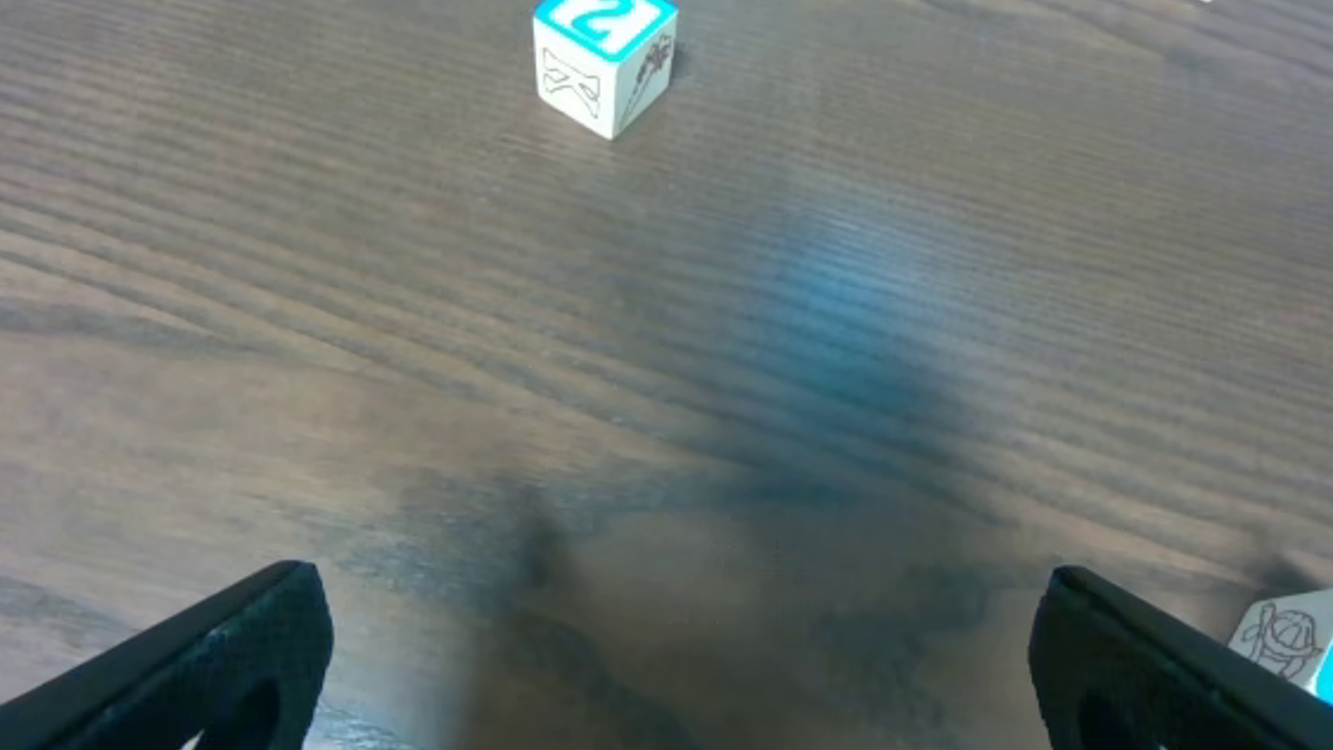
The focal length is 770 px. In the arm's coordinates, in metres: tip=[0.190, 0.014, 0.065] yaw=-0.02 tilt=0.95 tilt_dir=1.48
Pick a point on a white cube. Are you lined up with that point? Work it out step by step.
White cube: pixel (603, 24)
Going straight down, the gripper lands at: (629, 663)
Offset right in the image ≈ -0.015 m
Offset up in the image ≈ 0.155 m
Image right, in the arm's axes = (cos(yaw), sin(yaw)) = (cos(-0.02), sin(-0.02)) = (1.000, -0.020)
Image up, in the arm's axes = (-sin(yaw), cos(yaw)) = (0.020, 1.000)
Move = offset right · image right + offset up · image up = -0.015 · (1.000, -0.020) + 0.155 · (0.020, 1.000) = (-0.012, 0.155) m
Goal = tip + move = (0.190, 0.014) + (-0.012, 0.155) = (0.178, 0.169) m
Distance to move = √((-0.012)² + 0.155²) = 0.155 m
Lined up (within 0.02 m)? 0.155 ≥ 0.02, so no
